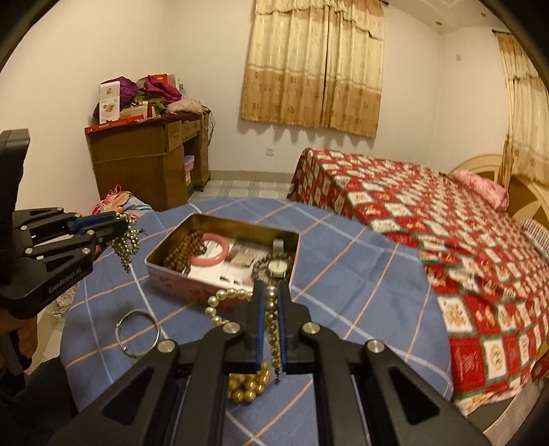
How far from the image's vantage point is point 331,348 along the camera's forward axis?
6.4cm

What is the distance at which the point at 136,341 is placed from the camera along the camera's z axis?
19.8 centimetres

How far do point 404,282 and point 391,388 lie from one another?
322 millimetres

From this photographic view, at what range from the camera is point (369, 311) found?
0.874 ft

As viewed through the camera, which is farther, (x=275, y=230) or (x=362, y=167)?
(x=362, y=167)

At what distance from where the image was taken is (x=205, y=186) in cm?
216.3

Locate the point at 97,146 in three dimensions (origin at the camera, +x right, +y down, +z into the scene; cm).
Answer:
(-109.4, -56.1, 92.5)

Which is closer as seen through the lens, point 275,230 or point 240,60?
point 275,230

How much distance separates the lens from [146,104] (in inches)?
39.87

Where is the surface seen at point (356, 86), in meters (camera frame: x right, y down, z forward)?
(0.950, -1.581, 1.703)

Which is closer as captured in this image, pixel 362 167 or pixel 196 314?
pixel 196 314

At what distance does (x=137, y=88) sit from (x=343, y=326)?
1743 mm

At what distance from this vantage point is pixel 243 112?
1.892 meters

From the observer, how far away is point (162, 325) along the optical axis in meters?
0.226

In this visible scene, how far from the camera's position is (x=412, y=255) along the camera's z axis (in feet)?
1.074

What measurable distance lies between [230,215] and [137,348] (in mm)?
324

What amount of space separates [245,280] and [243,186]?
201.7 cm
